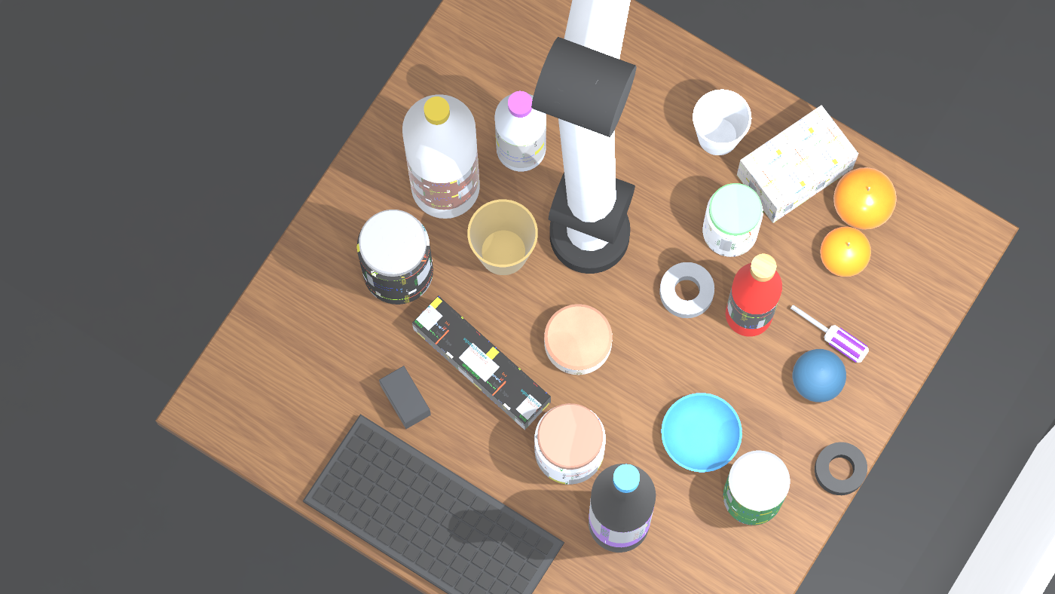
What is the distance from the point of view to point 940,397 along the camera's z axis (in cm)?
433.5

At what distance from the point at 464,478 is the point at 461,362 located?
14.4 cm

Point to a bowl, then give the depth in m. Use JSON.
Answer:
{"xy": [701, 432], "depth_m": 3.401}

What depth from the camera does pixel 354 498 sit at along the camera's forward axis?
132.62 inches

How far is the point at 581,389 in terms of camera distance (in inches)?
134.62

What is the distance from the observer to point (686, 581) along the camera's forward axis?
3358 millimetres

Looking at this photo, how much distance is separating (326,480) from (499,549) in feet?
0.76

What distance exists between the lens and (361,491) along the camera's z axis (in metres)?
3.37

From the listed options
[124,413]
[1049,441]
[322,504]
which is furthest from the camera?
[124,413]

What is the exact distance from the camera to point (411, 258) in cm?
331.5

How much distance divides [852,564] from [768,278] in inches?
45.65

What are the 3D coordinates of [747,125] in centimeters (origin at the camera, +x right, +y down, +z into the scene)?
(27.7, -21.6, 343.0)

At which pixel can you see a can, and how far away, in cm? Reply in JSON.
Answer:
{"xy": [578, 339], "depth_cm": 339.9}

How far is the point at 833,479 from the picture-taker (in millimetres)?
3370

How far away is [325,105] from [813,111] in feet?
4.06

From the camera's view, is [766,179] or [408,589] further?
[408,589]

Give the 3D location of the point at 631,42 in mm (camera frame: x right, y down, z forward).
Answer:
(135, -330, 3534)

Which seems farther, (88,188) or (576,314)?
(88,188)

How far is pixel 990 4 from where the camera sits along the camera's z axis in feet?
14.77
